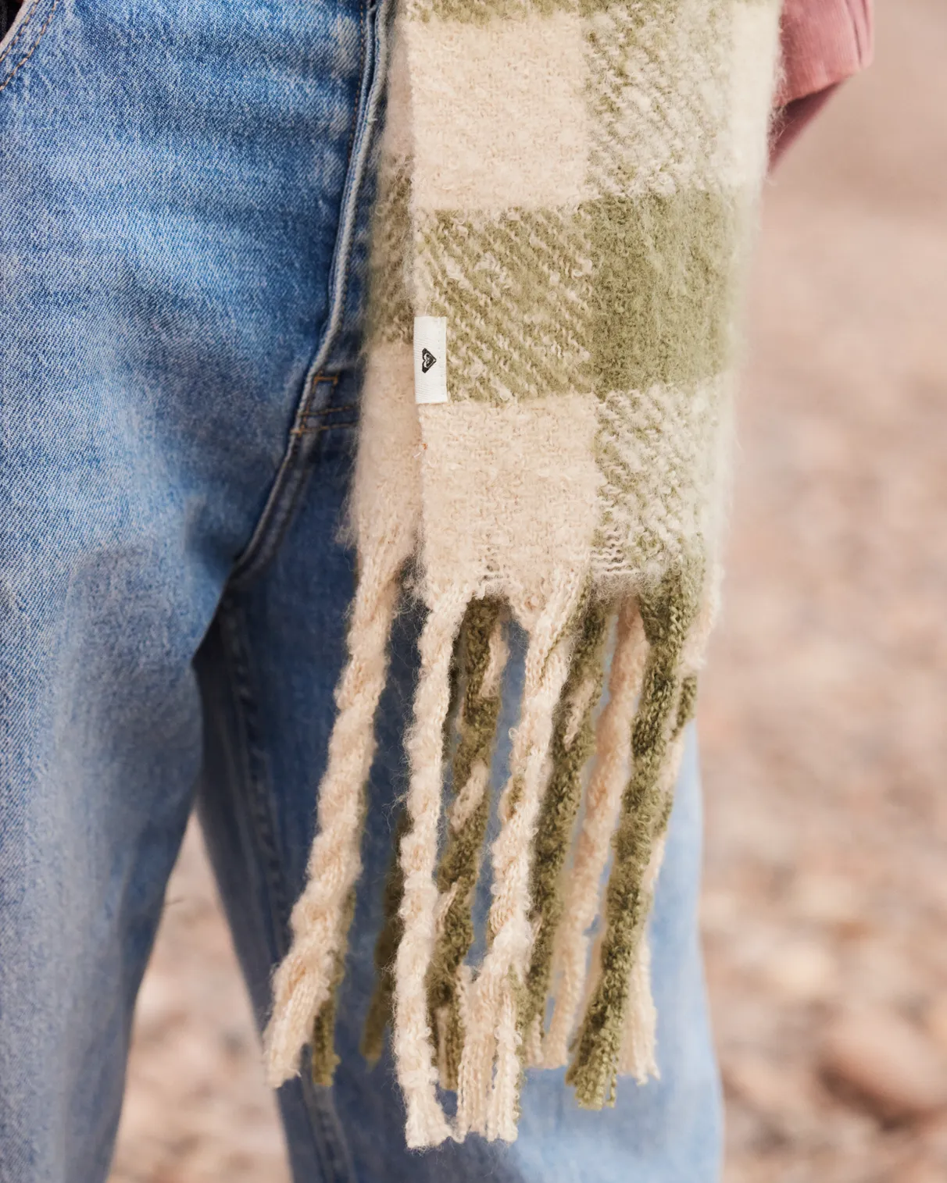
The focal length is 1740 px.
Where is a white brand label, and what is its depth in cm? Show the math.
Pixel: (430, 358)
Opposite edges: (430, 316), (431, 401)
Size in pixels = √((431 − 430)² + (401 − 316)²) = 85 px
Real size ≈ 3.3 cm
Depth = focal length × real size / size in pixels = 1740 × 3.3 / 85 = 67.6 cm
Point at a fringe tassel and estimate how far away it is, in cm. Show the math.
Pixel: (514, 891)
Opposite edges: (480, 1132), (561, 588)
Size in pixels = √((561 − 480)² + (1132 − 588)²) = 550 px
Real size ≈ 22.2 cm
Depth = focal length × real size / size in pixels = 1740 × 22.2 / 550 = 70.2 cm
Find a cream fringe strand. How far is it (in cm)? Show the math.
Pixel: (335, 826)
Opposite edges: (273, 1086), (392, 546)
Size in pixels = √((392 − 273)² + (1086 − 546)²) = 553 px
Real size ≈ 23.4 cm
Depth = focal length × real size / size in pixels = 1740 × 23.4 / 553 = 73.6 cm
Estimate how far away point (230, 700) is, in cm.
81.8
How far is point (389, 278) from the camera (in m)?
0.690
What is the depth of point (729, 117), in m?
0.680
